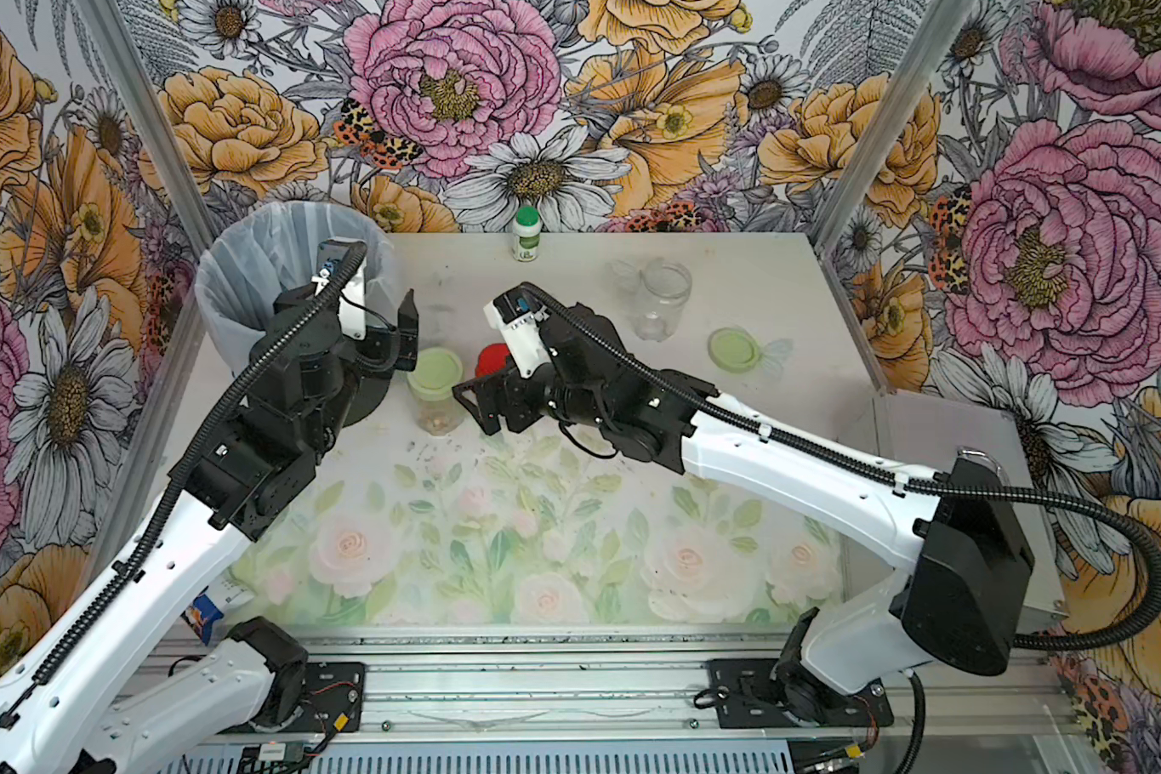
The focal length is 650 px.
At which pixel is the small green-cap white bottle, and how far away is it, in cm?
(526, 244), 116.7 cm
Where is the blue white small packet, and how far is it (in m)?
(201, 613), 0.786 m
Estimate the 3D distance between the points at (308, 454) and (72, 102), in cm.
68.7
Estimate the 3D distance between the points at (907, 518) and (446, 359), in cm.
58.1
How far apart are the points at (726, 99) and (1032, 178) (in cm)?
41.9
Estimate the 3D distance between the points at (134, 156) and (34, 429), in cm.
45.2
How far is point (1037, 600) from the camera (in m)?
0.673
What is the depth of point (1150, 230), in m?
0.661
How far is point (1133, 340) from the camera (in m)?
0.677
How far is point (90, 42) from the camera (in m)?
0.916
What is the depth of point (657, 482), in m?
0.933
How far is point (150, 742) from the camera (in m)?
0.503
